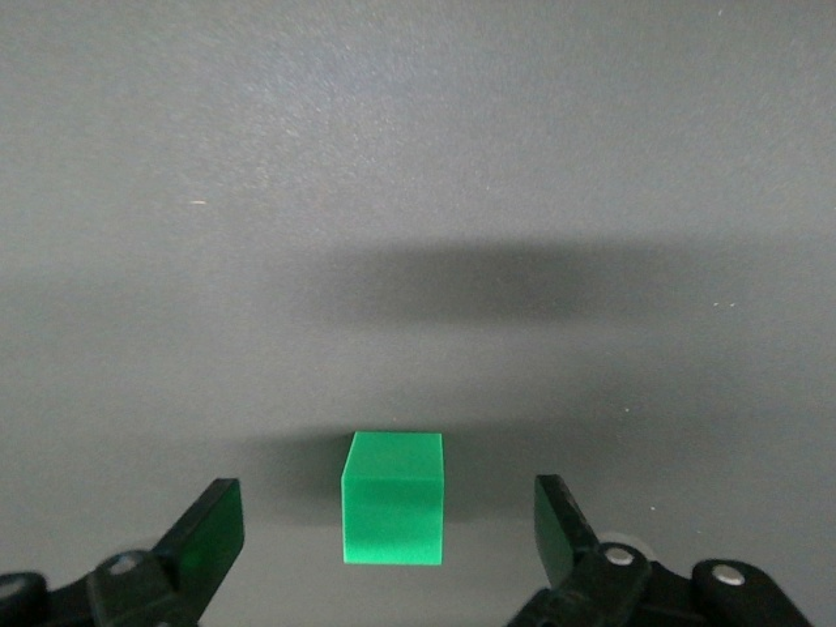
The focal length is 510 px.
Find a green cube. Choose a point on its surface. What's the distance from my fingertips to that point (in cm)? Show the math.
Where the fingertips would meet: at (390, 510), depth: about 16.4 cm
Green cube: at (393, 499), depth: about 17.1 cm
Forward = object depth - fingertip depth = 17.1 - 16.4 = 0.7 cm
Right of the fingertips: about 0.1 cm
Down from the fingertips: about -0.1 cm
Total distance = sqrt(forward^2 + right^2 + down^2) = sqrt(0.7^2 + 0.1^2 + (-0.1)^2) = 0.7 cm
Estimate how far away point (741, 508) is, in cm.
20.7
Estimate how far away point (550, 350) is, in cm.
19.4
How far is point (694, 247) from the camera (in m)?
0.18
